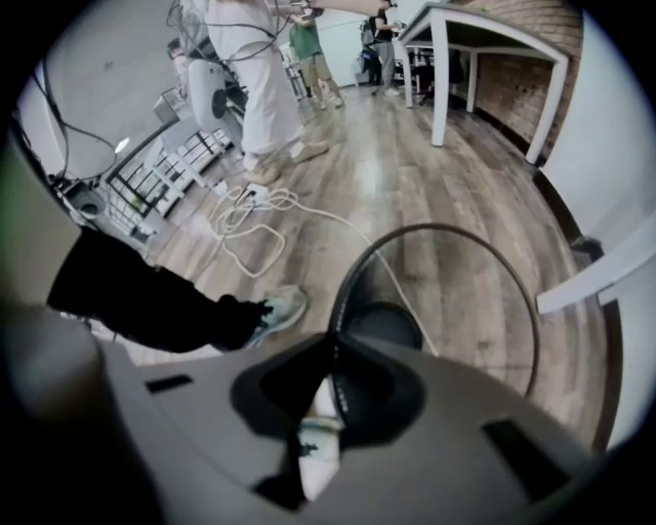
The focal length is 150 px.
the spot at 289,188-the spot at 242,272 closer to camera: spot at 242,272
the spot at 446,139-the spot at 269,249 closer to camera: spot at 269,249
the spot at 299,221-the spot at 410,239 closer to camera: spot at 410,239
the spot at 192,260 depth (centimeters): 73.6
distance from the spot at 289,188 to the spot at 446,139 (centimeters): 104.6
